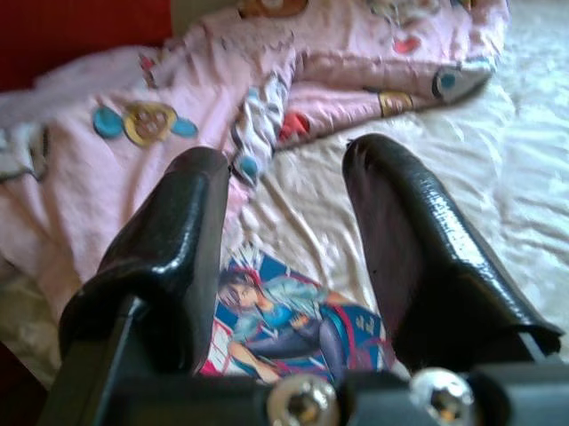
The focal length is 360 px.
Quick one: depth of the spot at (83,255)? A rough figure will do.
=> Approx. 395 mm.
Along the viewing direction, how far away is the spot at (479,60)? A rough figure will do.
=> Approx. 686 mm.
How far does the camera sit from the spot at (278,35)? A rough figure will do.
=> Approx. 790 mm.
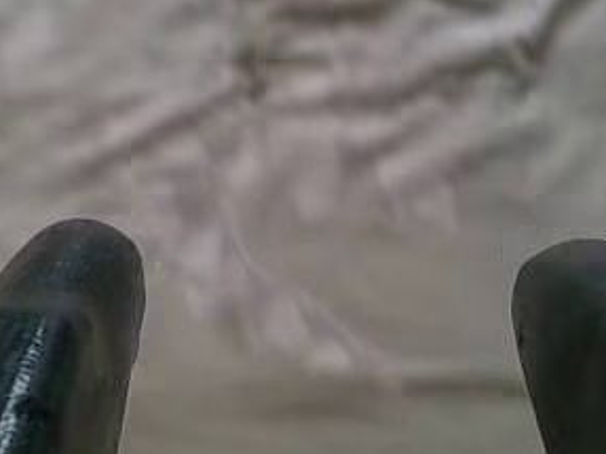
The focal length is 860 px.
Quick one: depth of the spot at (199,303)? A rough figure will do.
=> Approx. 324 mm.
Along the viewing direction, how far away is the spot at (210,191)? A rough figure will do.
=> Approx. 353 mm.
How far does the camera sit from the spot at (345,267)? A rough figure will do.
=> Approx. 334 mm.
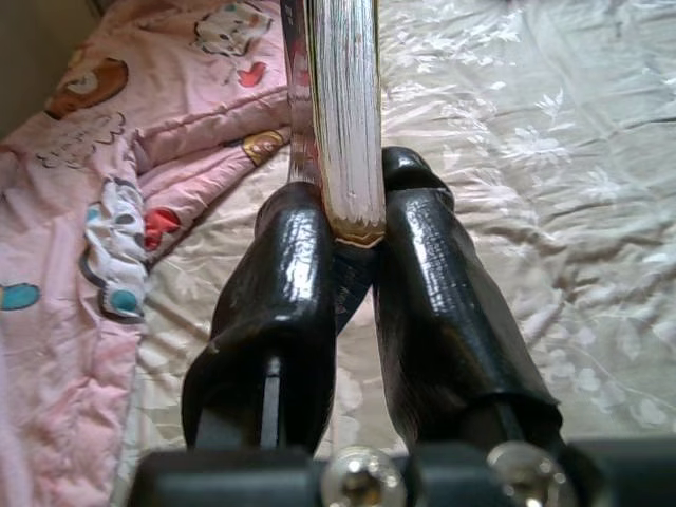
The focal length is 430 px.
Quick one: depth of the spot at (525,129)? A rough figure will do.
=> Approx. 618 mm.
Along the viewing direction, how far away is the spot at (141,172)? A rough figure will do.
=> Approx. 632 mm.
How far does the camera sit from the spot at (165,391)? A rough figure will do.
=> Approx. 438 mm.
